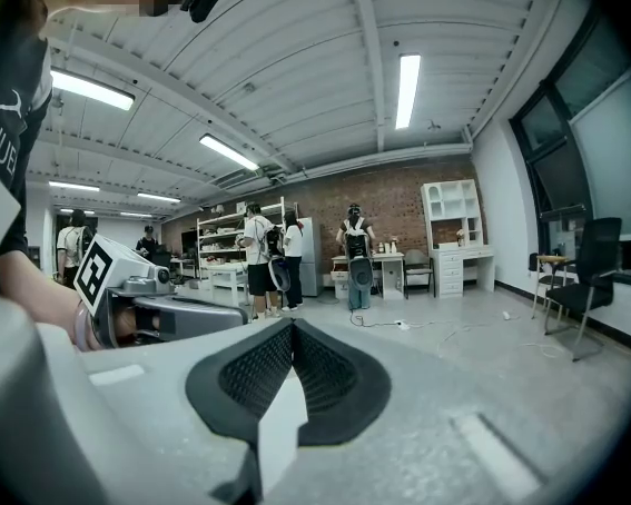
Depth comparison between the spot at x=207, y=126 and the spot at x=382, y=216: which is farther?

spot at x=382, y=216

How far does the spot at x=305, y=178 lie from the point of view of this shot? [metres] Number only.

3.44

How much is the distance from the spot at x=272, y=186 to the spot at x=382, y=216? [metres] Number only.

2.65

